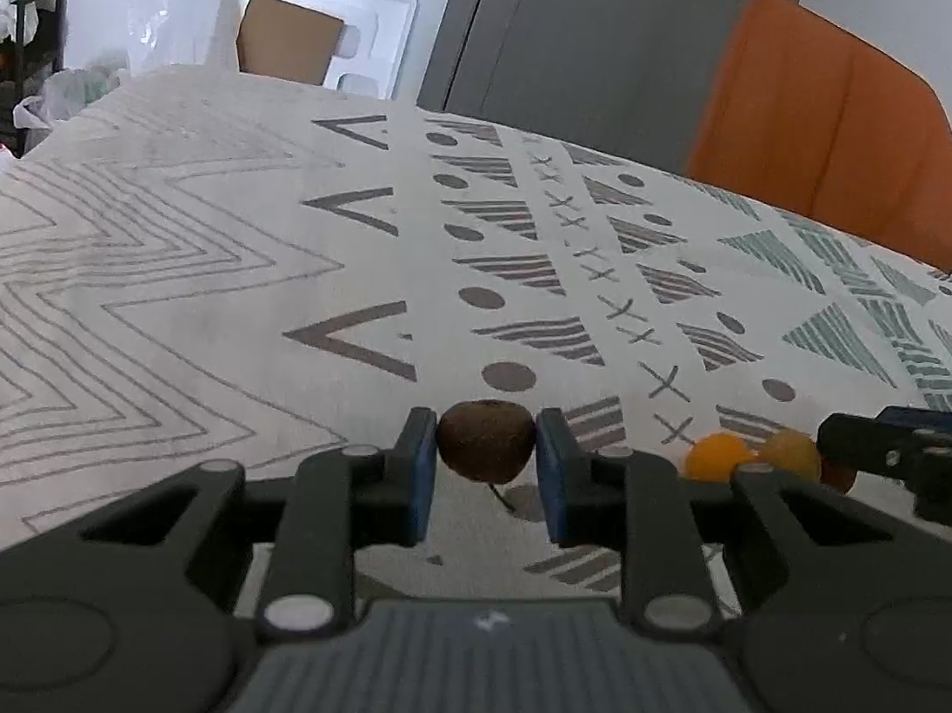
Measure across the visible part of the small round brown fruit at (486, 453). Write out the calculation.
Physical size ≈ 1.8 cm
Edge pixels: (486, 399), (486, 483)
Size in the image = 483 − 399 = 84 px
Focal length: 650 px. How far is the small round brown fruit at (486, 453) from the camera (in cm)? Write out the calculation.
Distance from the camera = focal length × physical size ÷ size in the image = 650 × 1.8 ÷ 84 = 13.9 cm
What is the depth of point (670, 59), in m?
1.59
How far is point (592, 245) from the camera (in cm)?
31.5
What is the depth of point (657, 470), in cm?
9.7
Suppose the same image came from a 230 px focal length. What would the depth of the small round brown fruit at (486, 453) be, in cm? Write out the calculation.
Distance from the camera = focal length × physical size ÷ size in the image = 230 × 1.8 ÷ 84 = 4.9 cm
